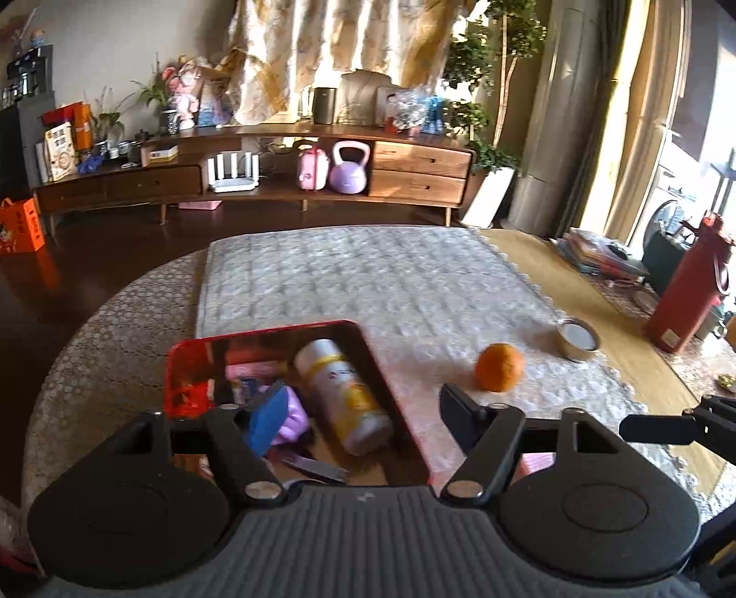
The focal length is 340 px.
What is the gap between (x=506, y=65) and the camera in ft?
4.576

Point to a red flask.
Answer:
(690, 295)

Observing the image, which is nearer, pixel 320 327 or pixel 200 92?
pixel 320 327

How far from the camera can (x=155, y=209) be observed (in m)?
1.659

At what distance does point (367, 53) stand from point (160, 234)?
136.7 cm

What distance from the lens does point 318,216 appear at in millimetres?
1749

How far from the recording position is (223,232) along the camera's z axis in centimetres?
154.8

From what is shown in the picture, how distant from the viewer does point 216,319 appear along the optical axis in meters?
0.395

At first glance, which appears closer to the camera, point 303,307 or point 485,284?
point 303,307

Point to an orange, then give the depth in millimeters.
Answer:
[498,368], 326 millimeters

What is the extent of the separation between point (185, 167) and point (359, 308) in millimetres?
1437

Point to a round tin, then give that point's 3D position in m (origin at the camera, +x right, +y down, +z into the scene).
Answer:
(577,340), at (0.294, 0.046, 0.411)

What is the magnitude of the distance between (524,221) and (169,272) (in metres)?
1.890

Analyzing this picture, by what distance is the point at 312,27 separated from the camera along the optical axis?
1.249 metres

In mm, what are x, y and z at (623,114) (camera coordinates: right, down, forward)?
(1323, -980, 1176)

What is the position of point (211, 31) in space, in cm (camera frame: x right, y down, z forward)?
(-79.1, -142.2, 121.5)

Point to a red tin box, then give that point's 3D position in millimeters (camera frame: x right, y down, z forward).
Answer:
(372,377), at (7, 62, 299)

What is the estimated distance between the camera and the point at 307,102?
155.8 centimetres

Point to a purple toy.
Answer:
(292, 421)

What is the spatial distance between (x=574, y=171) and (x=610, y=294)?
1370 mm

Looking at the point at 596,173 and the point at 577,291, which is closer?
the point at 577,291

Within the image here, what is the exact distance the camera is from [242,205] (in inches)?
71.22
